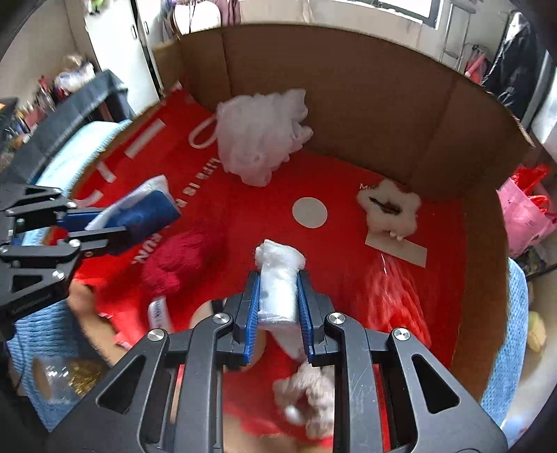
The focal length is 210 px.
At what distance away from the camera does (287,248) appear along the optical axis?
12.0 cm

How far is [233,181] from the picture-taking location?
0.687 feet

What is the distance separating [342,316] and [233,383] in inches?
4.06

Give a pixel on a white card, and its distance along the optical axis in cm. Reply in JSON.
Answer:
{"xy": [400, 249], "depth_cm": 16.9}

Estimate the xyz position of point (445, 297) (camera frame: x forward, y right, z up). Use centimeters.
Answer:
(13.7, 14.7, -6.5)

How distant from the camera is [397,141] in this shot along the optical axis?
0.165 m

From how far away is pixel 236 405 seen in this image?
0.360ft

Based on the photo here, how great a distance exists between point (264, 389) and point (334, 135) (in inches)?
8.97

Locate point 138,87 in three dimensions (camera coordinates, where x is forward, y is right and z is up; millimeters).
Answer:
(1105, -1020, 990)

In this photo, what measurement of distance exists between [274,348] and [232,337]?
0.078 metres

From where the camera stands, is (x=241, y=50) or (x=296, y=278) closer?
(x=296, y=278)

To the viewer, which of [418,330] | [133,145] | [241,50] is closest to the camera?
[418,330]

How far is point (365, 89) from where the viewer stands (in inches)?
5.53

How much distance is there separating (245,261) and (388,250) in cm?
12.2

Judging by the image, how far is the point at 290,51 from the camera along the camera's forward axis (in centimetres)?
13.9

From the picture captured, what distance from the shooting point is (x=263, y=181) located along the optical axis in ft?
0.642

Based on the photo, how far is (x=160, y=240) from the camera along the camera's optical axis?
0.582 ft

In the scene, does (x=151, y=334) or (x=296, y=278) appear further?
(x=296, y=278)
